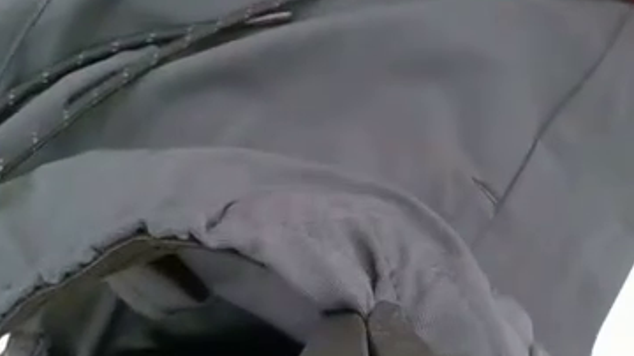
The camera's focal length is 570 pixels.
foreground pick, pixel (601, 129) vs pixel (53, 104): Pixel (53, 104)
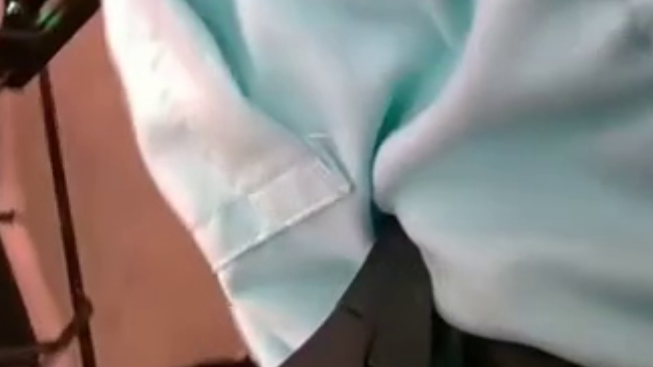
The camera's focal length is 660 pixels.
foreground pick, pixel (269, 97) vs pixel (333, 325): Pixel (333, 325)
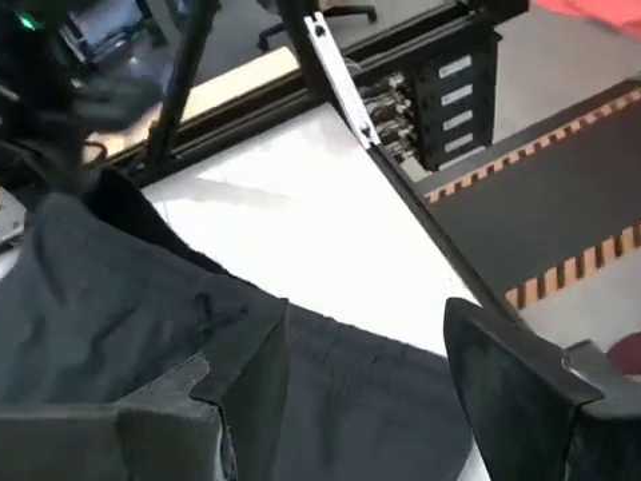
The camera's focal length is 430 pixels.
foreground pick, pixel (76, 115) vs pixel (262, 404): Pixel (262, 404)
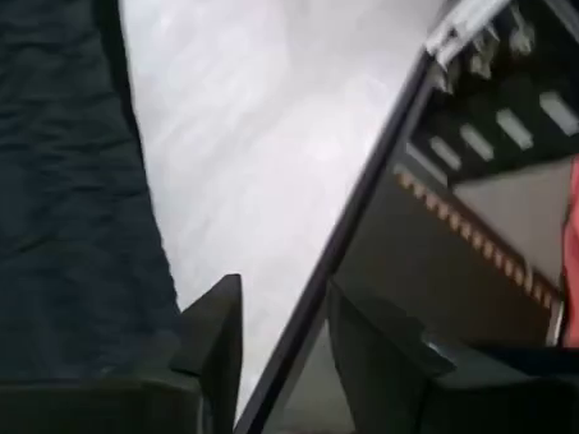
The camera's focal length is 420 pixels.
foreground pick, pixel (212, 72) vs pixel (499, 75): Pixel (212, 72)
